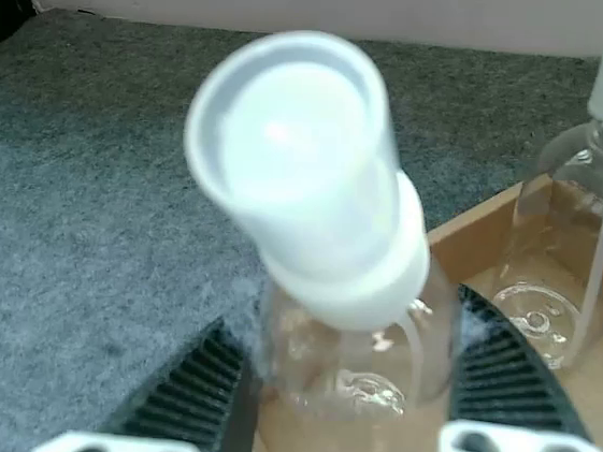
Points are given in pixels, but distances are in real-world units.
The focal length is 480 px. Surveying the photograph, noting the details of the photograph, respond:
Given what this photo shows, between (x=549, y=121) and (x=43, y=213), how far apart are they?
292 mm

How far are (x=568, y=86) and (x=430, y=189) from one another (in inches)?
4.47

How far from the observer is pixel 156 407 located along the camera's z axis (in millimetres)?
88

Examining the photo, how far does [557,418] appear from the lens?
2.99 inches

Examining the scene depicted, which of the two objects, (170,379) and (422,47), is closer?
(170,379)

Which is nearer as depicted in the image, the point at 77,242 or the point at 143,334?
the point at 143,334

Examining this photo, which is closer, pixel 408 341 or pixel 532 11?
pixel 408 341

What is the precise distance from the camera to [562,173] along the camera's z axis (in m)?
0.13

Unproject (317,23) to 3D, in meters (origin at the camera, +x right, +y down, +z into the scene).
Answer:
(0.012, -0.148, 0.355)

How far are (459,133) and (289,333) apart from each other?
0.658 feet

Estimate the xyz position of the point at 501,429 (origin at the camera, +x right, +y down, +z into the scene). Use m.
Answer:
(0.030, 0.031, 0.073)

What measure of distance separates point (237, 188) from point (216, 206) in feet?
0.65

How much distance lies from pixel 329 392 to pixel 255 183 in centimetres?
6.3

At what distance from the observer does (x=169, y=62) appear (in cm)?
36.4

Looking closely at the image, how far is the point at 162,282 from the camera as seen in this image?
241mm

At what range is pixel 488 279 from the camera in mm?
212

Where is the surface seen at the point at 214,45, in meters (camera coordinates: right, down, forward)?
(-0.066, -0.137, 0.370)

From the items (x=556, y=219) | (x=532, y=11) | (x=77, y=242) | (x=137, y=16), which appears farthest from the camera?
(x=137, y=16)

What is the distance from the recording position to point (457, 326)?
10.4cm

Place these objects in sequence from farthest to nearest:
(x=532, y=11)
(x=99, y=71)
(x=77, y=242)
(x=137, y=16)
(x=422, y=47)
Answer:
(x=137, y=16) > (x=99, y=71) > (x=422, y=47) > (x=532, y=11) > (x=77, y=242)

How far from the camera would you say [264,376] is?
4.46 inches

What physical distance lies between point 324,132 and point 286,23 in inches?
12.80

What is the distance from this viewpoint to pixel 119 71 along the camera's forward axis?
36.7 cm
